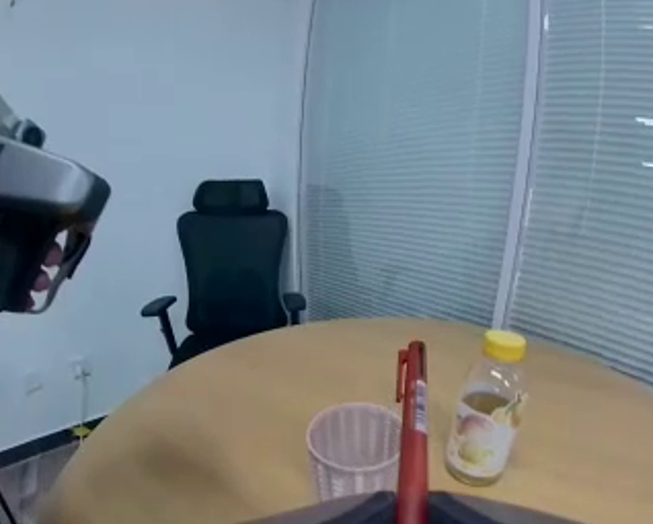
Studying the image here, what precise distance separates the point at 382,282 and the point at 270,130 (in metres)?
1.020

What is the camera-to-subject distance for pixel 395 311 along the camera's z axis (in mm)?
1104

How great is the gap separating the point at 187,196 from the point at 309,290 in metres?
0.739

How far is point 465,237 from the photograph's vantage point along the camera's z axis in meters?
0.847

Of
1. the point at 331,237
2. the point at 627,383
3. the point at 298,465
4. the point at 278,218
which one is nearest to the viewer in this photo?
the point at 298,465

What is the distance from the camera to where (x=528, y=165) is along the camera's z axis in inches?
26.50

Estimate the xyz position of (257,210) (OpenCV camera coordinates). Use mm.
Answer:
(-332, -250, 1563)

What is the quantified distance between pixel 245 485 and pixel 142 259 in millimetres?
1429

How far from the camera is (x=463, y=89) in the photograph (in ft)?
2.684

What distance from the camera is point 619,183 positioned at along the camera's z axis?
0.497 metres

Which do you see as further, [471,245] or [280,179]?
[280,179]

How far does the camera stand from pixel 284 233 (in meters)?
1.569

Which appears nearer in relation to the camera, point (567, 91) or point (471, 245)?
point (567, 91)

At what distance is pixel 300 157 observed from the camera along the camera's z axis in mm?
1528

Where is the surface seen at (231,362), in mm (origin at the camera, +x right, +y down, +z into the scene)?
(-187, 183, 576)

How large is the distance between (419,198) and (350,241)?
1.268 feet

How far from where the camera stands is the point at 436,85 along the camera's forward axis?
89.2 cm

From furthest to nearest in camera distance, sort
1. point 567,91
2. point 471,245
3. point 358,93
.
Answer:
point 358,93 → point 471,245 → point 567,91

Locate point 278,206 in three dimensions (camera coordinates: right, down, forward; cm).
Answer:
(-25.0, -28.6, 166.6)

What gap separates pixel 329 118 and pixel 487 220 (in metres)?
0.847

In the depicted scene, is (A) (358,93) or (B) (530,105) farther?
(A) (358,93)

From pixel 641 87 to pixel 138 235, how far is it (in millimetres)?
1821

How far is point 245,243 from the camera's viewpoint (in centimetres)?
152.7
